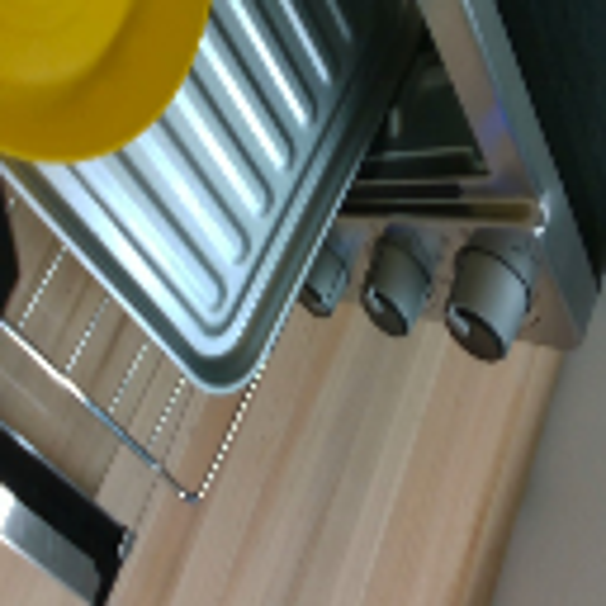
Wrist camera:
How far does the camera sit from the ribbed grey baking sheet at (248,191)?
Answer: about 0.29 m
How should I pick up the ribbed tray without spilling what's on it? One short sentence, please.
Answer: Grip it by its rim and keep it level so the dish on top doesn't slide off.
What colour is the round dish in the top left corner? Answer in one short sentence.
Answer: The dish is yellow.
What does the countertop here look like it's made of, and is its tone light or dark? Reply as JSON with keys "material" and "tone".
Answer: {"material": "wood", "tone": "light"}
